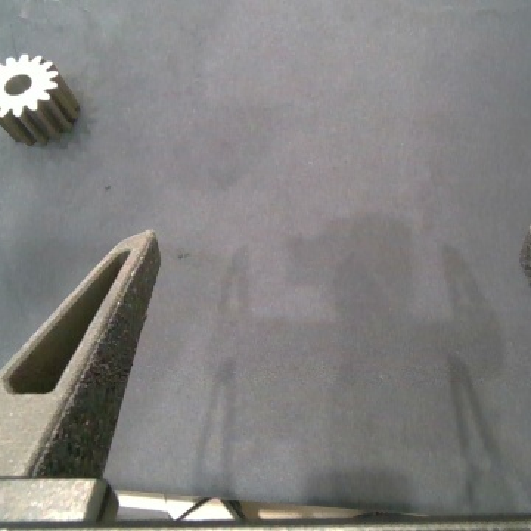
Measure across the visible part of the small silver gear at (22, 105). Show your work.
Actual span ≈ 4.0 cm
Edge pixels: (2, 126), (56, 72)
Span in the image = sqrt((56 - 2)^2 + (126 - 72)^2) = 76 px
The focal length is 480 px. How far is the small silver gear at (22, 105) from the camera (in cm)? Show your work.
Depth = focal length * actual span / span in the image = 480 * 4.0 / 76 = 25.3 cm
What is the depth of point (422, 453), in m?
0.195
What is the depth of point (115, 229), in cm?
24.2
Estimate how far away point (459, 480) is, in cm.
19.0
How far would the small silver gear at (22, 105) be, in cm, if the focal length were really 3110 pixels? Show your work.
Depth = focal length * actual span / span in the image = 3110 * 4.0 / 76 = 163.7 cm
